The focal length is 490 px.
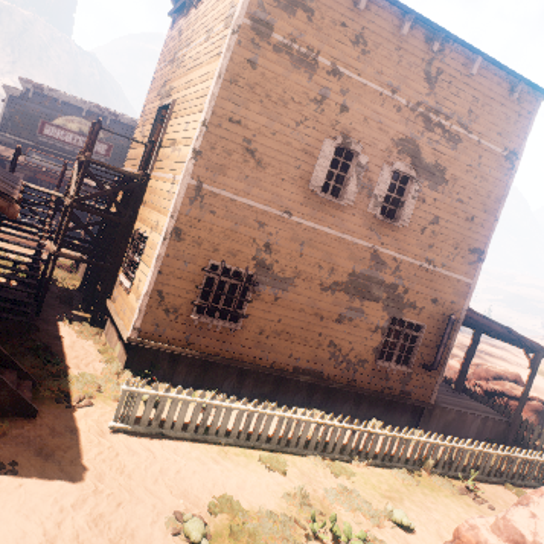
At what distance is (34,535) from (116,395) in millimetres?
4596

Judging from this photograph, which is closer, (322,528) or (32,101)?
(322,528)

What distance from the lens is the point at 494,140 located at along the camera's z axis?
15413mm

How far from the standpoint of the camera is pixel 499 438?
18.4m

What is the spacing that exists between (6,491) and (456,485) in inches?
426

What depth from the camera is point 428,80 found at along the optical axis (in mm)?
13823

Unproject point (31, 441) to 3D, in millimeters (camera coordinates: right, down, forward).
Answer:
(-3920, 2713, 7687)

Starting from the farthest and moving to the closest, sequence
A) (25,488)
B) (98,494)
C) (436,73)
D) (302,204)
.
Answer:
(436,73)
(302,204)
(98,494)
(25,488)

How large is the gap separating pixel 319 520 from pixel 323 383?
220 inches

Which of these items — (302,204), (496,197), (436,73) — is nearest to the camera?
(302,204)

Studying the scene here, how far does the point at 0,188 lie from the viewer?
21.6ft

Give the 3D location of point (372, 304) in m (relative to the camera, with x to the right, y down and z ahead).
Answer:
(2.76, 0.82, 14.69)

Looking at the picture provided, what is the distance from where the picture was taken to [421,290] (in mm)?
15403

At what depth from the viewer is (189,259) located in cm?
1179

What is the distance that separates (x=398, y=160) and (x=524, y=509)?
857cm

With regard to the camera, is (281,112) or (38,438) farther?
(281,112)

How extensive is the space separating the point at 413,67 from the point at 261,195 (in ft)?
18.5

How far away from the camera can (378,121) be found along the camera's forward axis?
13379mm

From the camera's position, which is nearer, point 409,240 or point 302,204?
point 302,204

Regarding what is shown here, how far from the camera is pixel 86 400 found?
9805mm

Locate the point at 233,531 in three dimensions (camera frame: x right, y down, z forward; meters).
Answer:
(-0.62, 3.75, 7.52)

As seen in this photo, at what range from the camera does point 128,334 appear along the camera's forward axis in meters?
11.6

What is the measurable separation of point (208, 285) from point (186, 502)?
1088 centimetres
